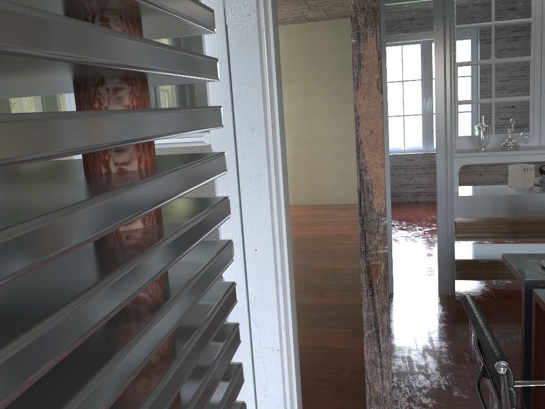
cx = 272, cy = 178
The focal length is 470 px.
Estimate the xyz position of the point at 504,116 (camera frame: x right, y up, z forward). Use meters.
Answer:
(2.00, 0.53, 4.06)

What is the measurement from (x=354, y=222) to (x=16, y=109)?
5466 mm

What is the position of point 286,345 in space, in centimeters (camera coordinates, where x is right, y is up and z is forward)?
(5, -56, 157)

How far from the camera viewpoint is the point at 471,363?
298cm

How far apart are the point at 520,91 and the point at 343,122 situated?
382 cm

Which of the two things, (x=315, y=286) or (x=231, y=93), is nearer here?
(x=231, y=93)

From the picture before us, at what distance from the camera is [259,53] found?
142 cm

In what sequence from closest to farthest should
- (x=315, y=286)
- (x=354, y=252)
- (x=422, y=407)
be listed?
(x=422, y=407), (x=315, y=286), (x=354, y=252)

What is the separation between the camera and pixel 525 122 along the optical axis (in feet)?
13.2

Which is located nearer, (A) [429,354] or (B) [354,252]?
(A) [429,354]

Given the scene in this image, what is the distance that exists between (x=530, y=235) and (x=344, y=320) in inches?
65.9

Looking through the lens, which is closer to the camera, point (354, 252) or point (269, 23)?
point (269, 23)

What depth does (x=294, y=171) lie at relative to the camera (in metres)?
7.99

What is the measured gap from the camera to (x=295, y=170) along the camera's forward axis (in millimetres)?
7982

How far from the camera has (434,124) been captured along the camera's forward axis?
24.8 feet

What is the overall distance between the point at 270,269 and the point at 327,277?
3.23m

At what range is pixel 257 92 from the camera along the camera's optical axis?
4.71 ft

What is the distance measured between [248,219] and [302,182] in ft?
21.4

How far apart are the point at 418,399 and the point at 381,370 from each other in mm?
1714

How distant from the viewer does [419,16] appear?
3.78 meters

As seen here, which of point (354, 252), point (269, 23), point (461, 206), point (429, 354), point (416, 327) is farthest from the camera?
point (354, 252)

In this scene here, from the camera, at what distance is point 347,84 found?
7585mm

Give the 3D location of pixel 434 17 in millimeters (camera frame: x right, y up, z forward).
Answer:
(1282, 1271, 3739)
